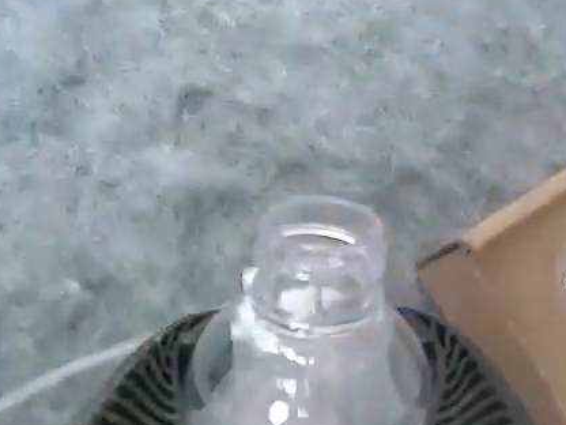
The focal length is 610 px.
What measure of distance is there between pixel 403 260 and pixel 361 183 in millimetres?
40

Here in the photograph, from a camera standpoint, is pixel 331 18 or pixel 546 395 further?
pixel 331 18

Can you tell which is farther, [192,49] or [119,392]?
[192,49]

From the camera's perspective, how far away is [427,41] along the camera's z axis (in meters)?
0.305

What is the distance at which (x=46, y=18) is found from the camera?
28.3 centimetres

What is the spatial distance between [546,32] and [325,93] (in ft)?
0.423

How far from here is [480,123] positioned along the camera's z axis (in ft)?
0.968

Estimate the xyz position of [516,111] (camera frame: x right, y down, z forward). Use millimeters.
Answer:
(117, -51, 300)

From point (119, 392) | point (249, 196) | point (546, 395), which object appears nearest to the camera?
point (119, 392)

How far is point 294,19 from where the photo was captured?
0.975 ft

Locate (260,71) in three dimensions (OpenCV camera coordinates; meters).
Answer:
(-0.010, -0.065, 0.287)

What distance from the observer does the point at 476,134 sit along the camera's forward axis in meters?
0.293

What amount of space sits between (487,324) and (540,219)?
8.6cm

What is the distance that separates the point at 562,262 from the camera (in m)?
0.281

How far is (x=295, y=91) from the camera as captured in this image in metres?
0.286

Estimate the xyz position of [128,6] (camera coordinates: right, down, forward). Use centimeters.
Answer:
(-6.9, -9.3, 28.9)

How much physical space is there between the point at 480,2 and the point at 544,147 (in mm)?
85

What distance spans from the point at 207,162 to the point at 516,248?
0.485ft

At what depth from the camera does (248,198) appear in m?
0.269

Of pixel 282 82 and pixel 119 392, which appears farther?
pixel 282 82

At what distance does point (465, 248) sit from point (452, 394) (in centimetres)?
12.5

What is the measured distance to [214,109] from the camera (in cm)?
27.9

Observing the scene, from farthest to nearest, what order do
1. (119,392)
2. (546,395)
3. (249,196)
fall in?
(249,196)
(546,395)
(119,392)
